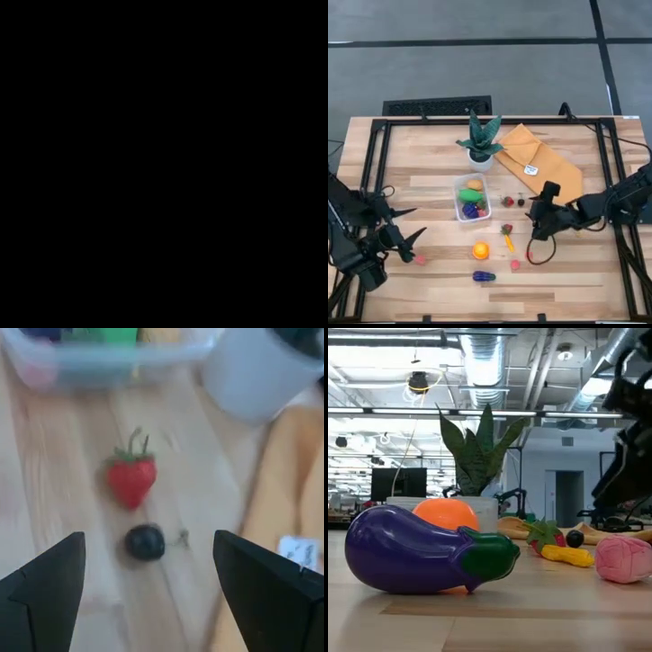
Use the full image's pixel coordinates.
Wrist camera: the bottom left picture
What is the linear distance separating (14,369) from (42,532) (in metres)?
0.130

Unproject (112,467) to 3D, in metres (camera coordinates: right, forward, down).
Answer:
(-0.032, 0.189, -0.014)

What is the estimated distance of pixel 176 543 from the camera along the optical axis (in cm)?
20.8

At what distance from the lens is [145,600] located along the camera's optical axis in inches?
7.05

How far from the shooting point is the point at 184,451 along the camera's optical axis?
0.252m

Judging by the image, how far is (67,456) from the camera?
0.196m

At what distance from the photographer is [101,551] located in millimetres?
178

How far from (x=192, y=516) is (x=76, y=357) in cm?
13.6

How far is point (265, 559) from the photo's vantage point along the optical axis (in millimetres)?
83

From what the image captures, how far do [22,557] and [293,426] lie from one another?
0.918 feet

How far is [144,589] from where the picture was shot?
18.2 cm

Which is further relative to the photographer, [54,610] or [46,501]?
[46,501]

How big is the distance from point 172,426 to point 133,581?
139mm

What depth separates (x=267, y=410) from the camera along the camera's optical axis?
30.2cm

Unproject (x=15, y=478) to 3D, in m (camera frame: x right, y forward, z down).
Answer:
(-0.091, 0.171, -0.007)

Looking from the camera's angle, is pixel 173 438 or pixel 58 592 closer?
pixel 58 592
